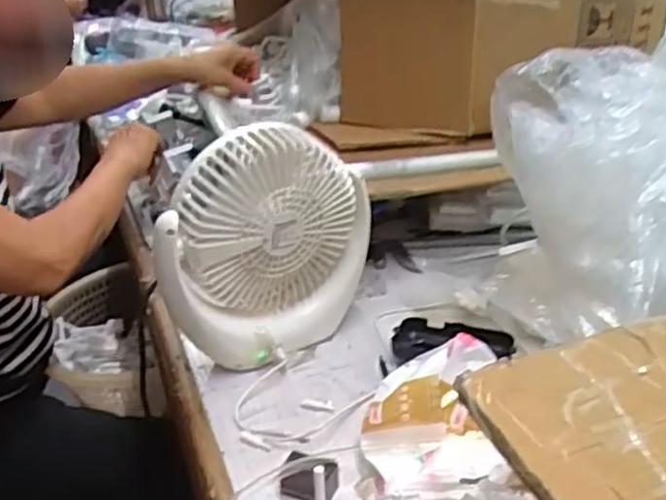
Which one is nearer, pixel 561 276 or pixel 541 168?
pixel 541 168

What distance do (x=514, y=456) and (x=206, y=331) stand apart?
1.147ft

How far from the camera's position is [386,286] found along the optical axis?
80.1 centimetres

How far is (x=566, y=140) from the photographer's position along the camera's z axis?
544 millimetres

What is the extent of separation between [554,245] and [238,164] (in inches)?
11.21

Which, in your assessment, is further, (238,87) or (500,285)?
(238,87)

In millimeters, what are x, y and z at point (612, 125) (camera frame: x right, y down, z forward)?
(213, -95, 531)

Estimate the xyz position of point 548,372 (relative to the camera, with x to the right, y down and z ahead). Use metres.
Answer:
(0.131, 0.074, 0.425)

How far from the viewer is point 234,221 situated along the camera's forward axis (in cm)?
59.8

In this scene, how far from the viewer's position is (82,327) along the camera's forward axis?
1136 mm

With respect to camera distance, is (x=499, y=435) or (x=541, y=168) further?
(x=541, y=168)

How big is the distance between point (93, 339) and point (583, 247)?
30.33 inches

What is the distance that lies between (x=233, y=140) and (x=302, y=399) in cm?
23.1

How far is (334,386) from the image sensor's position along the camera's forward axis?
640mm

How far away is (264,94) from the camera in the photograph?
100.8 centimetres

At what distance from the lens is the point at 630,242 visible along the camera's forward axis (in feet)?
1.762

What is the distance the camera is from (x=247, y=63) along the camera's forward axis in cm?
100.7

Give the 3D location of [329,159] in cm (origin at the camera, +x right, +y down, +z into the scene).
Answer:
(-0.3, -8.0, 63.3)

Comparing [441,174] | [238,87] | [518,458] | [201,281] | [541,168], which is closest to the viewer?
[518,458]

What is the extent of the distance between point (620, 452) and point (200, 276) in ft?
1.233

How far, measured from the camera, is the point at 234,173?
583 millimetres

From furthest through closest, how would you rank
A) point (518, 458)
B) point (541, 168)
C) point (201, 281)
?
point (201, 281) > point (541, 168) > point (518, 458)

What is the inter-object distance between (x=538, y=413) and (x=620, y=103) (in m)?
0.264
